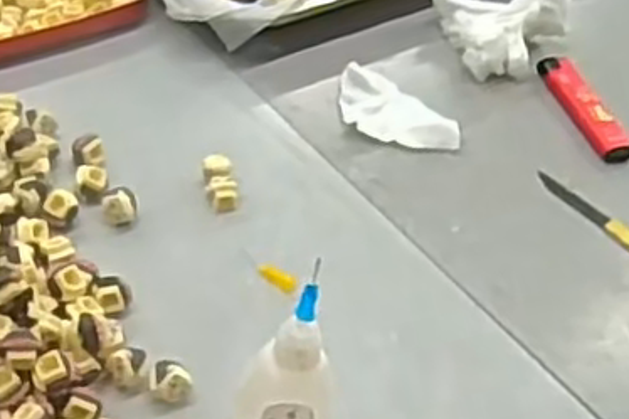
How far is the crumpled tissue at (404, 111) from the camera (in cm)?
55.6
